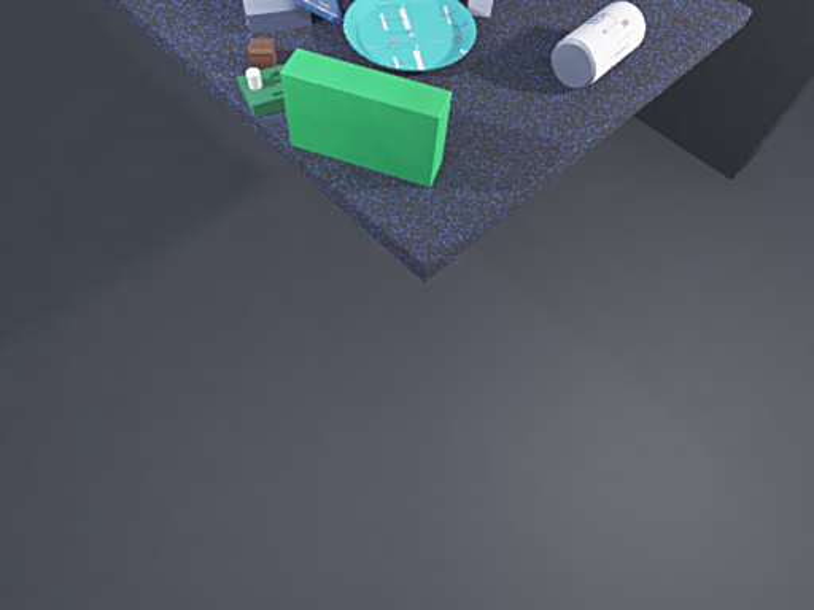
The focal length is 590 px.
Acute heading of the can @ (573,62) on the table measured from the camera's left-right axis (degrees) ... 47
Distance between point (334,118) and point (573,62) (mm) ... 326
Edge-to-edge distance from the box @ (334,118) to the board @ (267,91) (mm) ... 33
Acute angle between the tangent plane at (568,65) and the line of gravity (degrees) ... 0
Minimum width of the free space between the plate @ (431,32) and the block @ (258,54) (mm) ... 95
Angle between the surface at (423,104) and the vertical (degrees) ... 89
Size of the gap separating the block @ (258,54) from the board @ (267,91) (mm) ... 10
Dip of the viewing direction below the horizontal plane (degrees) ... 60
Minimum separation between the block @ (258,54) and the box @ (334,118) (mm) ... 98
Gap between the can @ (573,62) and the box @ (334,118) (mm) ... 219
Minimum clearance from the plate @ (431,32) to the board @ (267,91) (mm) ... 88
